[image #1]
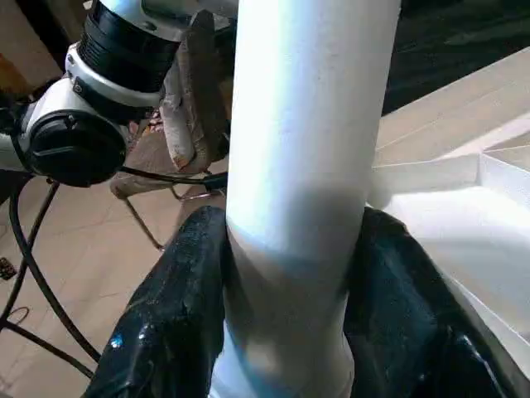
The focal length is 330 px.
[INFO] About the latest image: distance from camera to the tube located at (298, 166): 7.6 cm
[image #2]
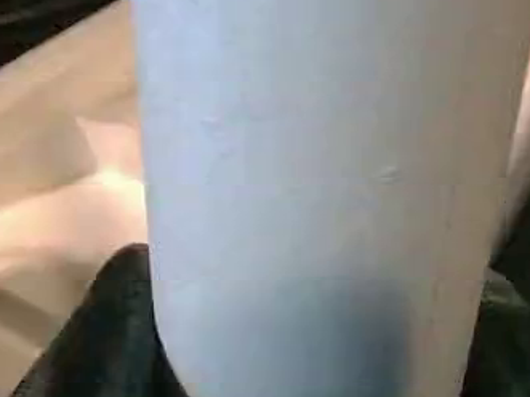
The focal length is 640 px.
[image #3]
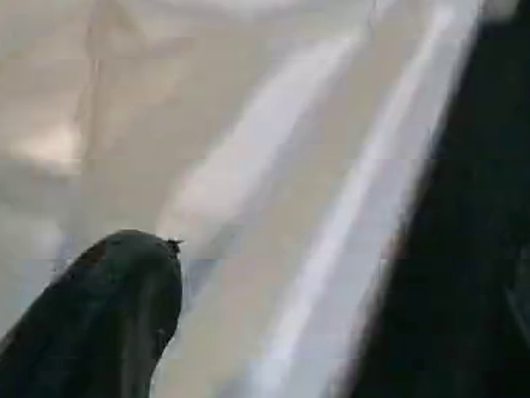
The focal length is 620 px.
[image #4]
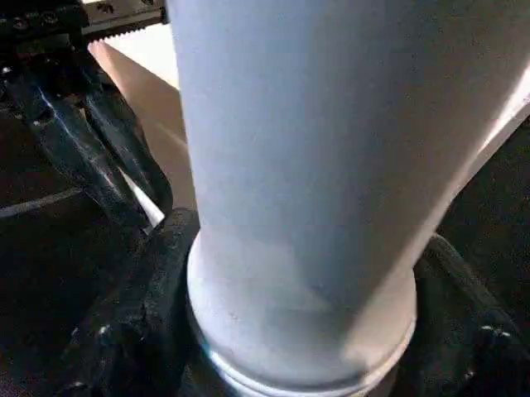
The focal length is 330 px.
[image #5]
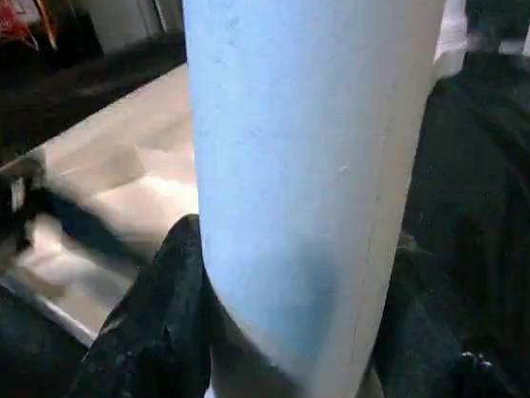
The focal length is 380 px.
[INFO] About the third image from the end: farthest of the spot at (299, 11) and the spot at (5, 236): The spot at (299, 11)
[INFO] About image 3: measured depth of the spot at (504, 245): 27.5 cm
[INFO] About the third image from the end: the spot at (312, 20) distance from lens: 41.4 cm
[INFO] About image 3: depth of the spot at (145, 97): 35.3 cm
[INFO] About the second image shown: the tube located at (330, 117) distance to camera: 5.9 cm
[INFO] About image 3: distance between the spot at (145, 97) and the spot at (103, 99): 2.3 cm
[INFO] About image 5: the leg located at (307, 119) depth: 5.6 cm
